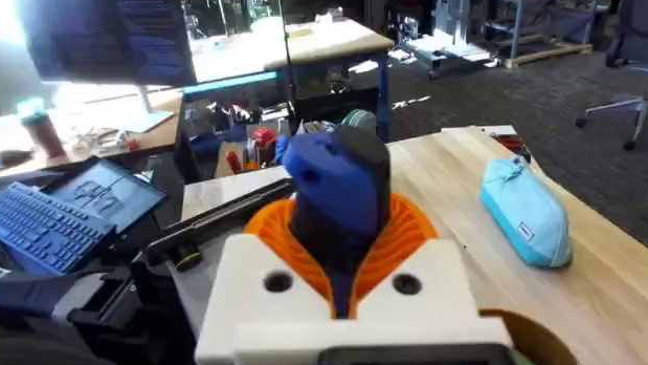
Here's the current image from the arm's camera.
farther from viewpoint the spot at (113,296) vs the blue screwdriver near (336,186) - The spot at (113,296)
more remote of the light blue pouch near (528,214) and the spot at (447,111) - The spot at (447,111)
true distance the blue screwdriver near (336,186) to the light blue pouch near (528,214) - 58.6 cm
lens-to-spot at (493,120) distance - 274.2 cm
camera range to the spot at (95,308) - 38.2 cm
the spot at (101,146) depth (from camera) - 147.1 cm
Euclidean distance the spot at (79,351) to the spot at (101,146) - 126.8 cm
